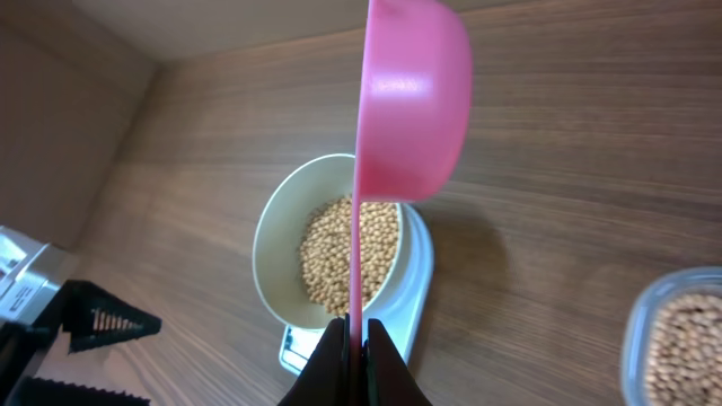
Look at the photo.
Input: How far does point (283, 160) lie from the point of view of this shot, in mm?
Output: About 556 mm from the camera.
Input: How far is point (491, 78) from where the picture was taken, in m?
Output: Somewhere near 0.414 m.
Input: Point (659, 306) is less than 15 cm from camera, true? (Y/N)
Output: N
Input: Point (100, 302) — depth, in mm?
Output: Approximately 320 mm.
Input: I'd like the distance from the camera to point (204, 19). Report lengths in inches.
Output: Looks like 26.6 in.
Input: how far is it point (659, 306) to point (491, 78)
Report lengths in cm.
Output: Best guess: 28.2 cm.
